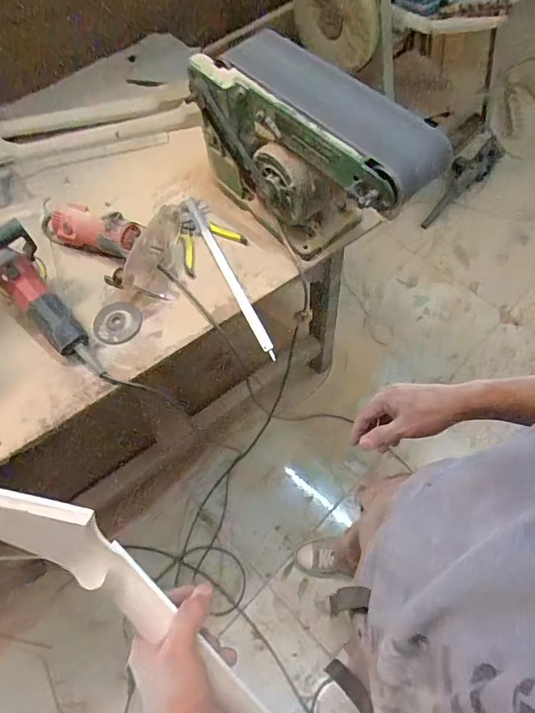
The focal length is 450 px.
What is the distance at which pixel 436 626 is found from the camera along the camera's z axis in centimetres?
30.5

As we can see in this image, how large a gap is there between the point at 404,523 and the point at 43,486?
3.519 feet

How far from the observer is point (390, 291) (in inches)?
65.62

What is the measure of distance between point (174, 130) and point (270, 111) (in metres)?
0.409

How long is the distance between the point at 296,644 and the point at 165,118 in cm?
133.8

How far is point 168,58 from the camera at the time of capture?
112.4cm

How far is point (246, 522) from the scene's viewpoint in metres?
1.328

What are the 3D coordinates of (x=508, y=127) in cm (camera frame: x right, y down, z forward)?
(90.0, -85.6, 167.6)

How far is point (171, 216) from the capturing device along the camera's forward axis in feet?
2.856

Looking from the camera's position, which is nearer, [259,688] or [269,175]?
[269,175]

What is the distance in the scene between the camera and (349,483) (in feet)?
4.493

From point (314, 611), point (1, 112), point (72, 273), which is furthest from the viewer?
point (314, 611)

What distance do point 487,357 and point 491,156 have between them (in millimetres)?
808

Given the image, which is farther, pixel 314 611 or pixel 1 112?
pixel 314 611

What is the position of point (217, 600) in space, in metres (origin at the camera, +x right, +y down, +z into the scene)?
(-0.134, 0.657, 1.208)

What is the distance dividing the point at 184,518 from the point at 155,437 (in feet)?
0.835

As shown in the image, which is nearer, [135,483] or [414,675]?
[414,675]

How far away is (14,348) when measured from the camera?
0.820 metres

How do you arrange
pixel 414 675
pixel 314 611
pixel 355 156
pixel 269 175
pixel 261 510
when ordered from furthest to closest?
pixel 261 510 → pixel 314 611 → pixel 269 175 → pixel 355 156 → pixel 414 675

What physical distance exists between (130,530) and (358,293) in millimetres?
1090

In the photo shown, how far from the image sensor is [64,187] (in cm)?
100.0

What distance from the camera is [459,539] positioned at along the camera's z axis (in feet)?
1.034

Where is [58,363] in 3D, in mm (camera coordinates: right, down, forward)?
(-372, 13, 799)
